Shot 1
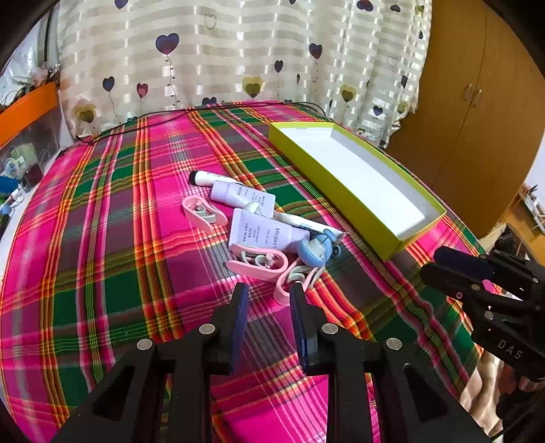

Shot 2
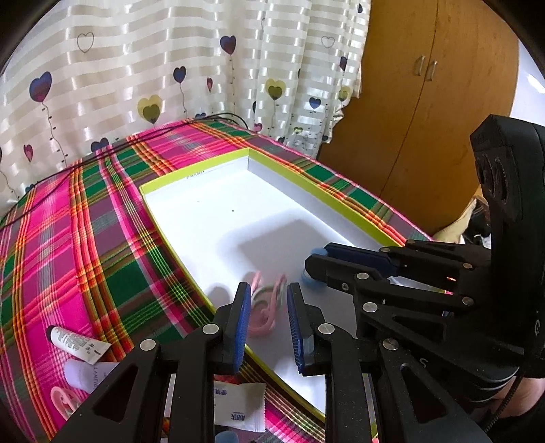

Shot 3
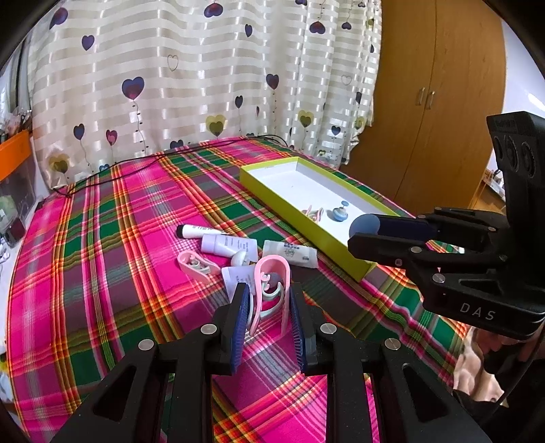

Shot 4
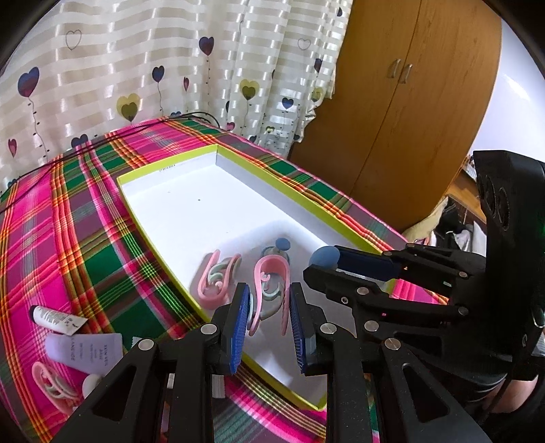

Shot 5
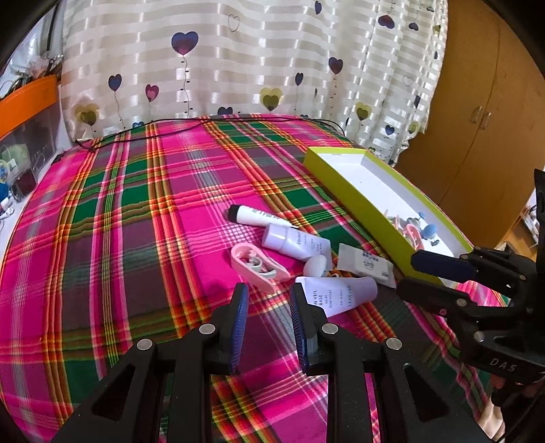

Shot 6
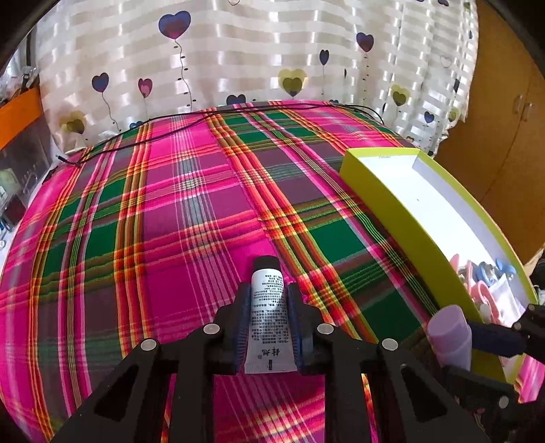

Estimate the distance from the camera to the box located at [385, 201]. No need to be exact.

It's 16 centimetres away.

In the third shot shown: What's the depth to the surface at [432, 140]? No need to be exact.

That's 73 centimetres.

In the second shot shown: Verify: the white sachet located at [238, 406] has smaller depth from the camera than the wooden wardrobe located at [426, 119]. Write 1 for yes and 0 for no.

1

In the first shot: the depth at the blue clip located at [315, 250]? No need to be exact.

16 centimetres or so.

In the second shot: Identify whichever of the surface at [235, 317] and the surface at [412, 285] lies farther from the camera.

The surface at [412, 285] lies farther out.

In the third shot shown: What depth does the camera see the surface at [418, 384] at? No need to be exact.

The depth is 4 centimetres.

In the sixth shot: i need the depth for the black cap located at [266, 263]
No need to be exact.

It's about 13 centimetres away.

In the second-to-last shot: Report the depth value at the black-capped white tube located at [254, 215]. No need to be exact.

Somewhere near 20 centimetres.

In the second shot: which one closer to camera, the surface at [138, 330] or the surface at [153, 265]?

The surface at [138, 330] is closest.

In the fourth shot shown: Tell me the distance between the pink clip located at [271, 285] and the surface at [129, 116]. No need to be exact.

They're about 54 centimetres apart.

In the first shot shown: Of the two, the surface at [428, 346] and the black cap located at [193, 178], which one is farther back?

I'd go with the black cap located at [193, 178].

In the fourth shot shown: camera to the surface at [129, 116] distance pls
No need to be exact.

38 centimetres from the camera.

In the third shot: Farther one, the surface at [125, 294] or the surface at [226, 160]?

The surface at [226, 160], by depth.

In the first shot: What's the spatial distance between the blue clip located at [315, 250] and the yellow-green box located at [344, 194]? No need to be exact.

Close to 10 centimetres.

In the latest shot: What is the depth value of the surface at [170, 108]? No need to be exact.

About 36 centimetres from the camera.

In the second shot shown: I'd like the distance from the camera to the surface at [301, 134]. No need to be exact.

It's roughly 80 centimetres from the lens.

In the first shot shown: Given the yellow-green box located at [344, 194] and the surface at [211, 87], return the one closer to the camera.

The yellow-green box located at [344, 194], by the look of it.

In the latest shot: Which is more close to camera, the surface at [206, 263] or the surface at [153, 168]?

The surface at [206, 263].

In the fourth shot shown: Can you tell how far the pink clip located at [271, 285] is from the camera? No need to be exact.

Roughly 13 centimetres.

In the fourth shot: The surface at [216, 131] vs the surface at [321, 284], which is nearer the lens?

I'd say the surface at [321, 284].

